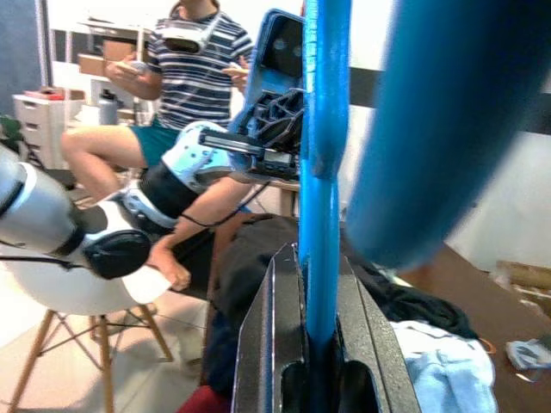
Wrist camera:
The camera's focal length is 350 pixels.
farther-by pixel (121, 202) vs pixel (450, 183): 284 millimetres.
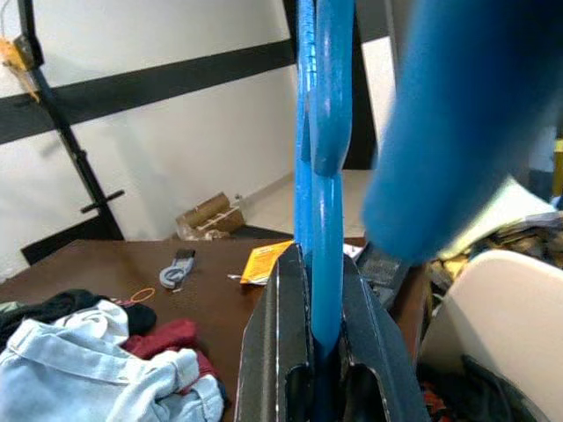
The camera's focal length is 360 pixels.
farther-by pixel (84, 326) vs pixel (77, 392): 101 millimetres.
